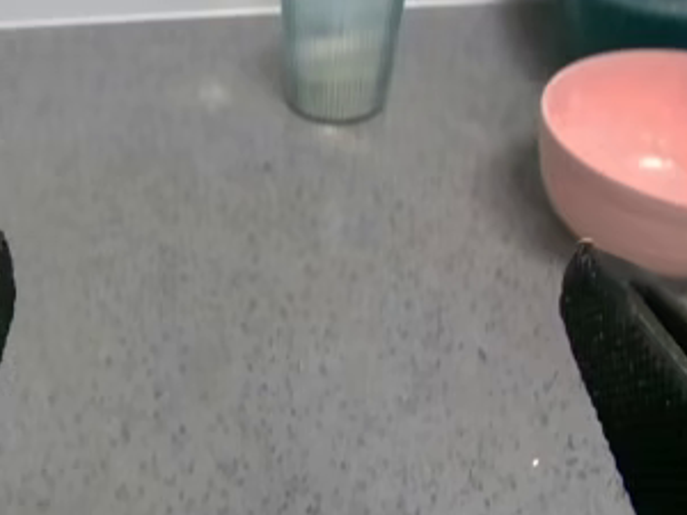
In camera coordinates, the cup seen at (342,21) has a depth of 466 millimetres.
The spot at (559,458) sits 327 millimetres from the camera.
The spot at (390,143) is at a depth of 505 millimetres.
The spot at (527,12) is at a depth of 664 millimetres.
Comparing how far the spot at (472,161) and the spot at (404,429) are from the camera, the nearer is the spot at (404,429).
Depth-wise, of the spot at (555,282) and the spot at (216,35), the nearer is the spot at (555,282).
